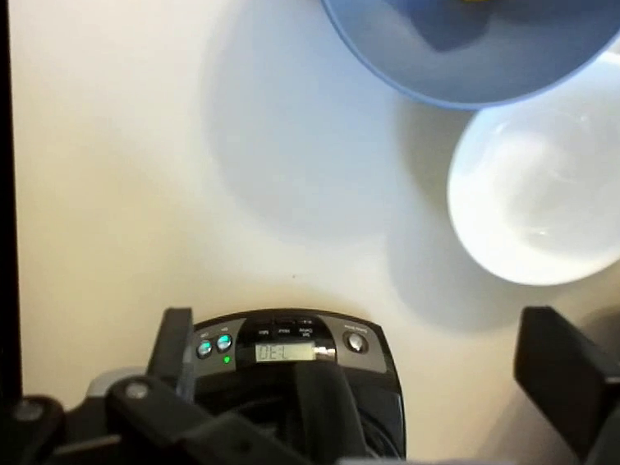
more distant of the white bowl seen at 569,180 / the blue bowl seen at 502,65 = the white bowl
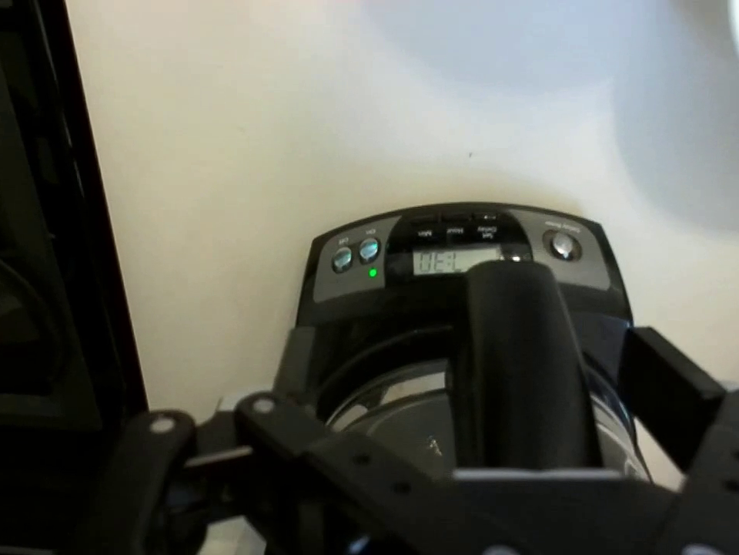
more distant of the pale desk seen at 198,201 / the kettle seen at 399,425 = the pale desk
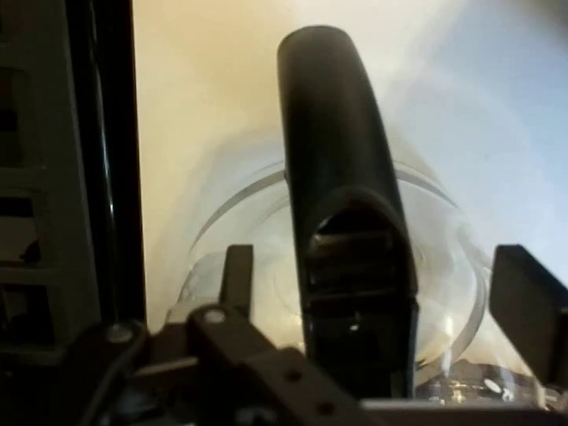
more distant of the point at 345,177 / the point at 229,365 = the point at 345,177
